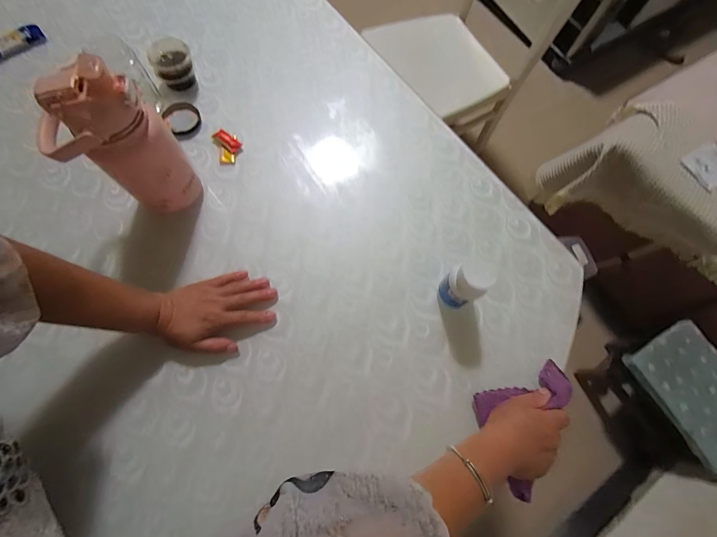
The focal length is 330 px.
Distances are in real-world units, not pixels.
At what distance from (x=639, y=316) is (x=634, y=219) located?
40.6cm

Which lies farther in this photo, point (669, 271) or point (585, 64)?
point (585, 64)

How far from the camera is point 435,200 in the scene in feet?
1.79

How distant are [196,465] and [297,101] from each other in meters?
0.61

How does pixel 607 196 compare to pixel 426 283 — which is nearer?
pixel 426 283

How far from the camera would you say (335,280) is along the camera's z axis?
51.3cm

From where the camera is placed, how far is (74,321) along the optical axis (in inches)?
14.39

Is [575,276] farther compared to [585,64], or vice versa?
[585,64]

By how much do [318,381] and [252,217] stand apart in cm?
28.2

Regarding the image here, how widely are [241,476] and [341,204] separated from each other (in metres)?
0.41

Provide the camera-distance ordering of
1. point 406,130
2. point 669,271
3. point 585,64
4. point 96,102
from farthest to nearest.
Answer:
point 585,64 > point 669,271 > point 406,130 > point 96,102

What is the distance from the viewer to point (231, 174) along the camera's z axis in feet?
1.85

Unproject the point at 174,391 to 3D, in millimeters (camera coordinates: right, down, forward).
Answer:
(-249, 167, 441)

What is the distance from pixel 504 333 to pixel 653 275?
42.23 inches

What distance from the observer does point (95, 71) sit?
0.34m

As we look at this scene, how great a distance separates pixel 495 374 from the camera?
470mm

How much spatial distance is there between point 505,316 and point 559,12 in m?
1.01

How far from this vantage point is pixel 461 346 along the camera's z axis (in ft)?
1.56

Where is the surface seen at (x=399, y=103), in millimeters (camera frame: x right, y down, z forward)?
(78, -316, 623)

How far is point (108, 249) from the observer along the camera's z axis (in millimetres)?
505

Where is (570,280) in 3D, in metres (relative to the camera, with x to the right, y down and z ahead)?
(0.338, 0.019, 0.521)

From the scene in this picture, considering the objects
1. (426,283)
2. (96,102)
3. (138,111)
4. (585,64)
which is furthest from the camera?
(585,64)

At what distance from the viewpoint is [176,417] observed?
0.43 metres
